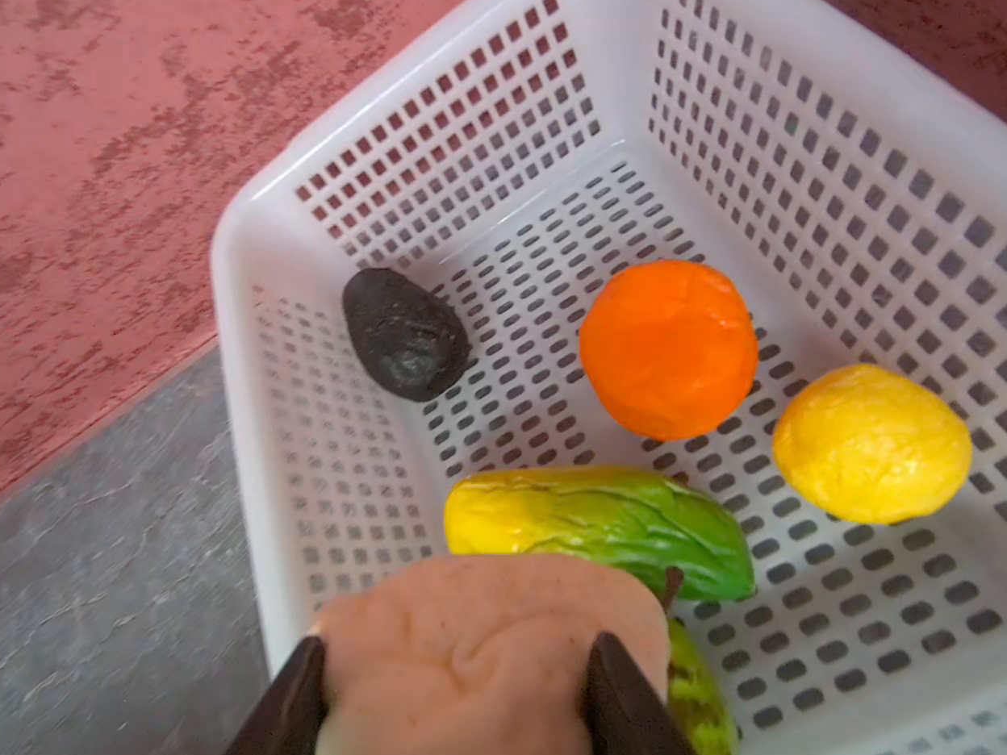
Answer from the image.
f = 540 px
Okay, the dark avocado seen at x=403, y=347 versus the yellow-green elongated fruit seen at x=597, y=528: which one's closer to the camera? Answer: yellow-green elongated fruit
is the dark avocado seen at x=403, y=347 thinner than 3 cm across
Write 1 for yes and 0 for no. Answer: 0
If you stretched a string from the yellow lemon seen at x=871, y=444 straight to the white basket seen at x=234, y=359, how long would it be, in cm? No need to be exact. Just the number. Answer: 25
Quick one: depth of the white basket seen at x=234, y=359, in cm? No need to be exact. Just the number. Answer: 25
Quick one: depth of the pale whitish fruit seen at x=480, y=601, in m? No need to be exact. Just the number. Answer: 0.09
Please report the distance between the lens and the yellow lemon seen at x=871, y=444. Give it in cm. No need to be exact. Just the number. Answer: 18
